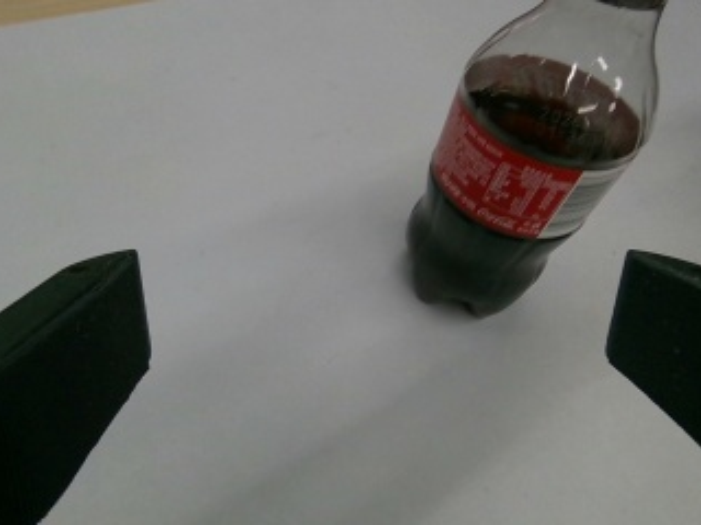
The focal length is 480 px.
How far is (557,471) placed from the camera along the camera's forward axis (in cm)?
18.9

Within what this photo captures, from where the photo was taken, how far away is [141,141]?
26.3 centimetres

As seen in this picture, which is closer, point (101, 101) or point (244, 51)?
point (101, 101)

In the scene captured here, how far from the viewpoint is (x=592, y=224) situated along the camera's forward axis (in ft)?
0.892

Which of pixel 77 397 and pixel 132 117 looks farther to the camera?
pixel 132 117

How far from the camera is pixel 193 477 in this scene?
170 millimetres

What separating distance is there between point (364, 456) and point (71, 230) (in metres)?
0.169

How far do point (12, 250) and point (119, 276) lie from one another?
0.174 m

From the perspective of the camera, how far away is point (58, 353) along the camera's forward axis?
0.066 metres

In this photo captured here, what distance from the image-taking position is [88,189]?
0.239m

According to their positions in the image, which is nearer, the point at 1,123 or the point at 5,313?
the point at 5,313

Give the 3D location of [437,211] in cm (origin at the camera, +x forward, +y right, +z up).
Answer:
(18.6, 3.4, 2.0)

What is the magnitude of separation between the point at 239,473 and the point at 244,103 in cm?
21.3

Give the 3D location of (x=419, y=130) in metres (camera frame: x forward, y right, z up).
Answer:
(0.299, 0.043, 0.083)

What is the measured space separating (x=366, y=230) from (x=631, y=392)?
0.472 feet

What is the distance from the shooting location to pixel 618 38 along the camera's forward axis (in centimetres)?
14.1

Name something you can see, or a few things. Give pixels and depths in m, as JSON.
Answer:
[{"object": "bottle", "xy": [518, 187], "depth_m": 0.154}]

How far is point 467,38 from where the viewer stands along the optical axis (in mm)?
371
